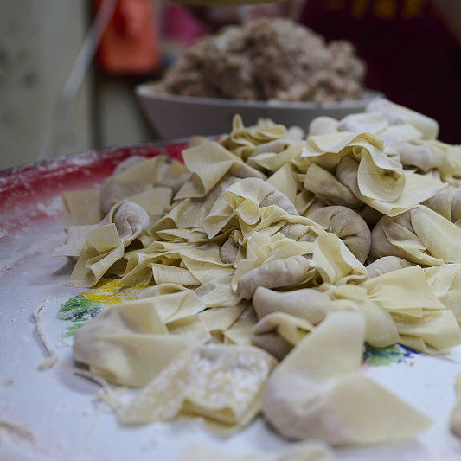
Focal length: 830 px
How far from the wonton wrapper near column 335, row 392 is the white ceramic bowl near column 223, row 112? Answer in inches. 15.7
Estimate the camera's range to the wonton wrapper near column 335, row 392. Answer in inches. 16.5
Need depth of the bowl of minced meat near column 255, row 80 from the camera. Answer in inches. 31.5
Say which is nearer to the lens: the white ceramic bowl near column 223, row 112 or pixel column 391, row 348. pixel column 391, row 348
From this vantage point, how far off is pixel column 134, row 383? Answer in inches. 17.7
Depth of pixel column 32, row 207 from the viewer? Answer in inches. 24.8
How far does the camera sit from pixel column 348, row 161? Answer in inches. 22.0
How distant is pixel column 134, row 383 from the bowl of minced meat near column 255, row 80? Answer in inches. 16.5
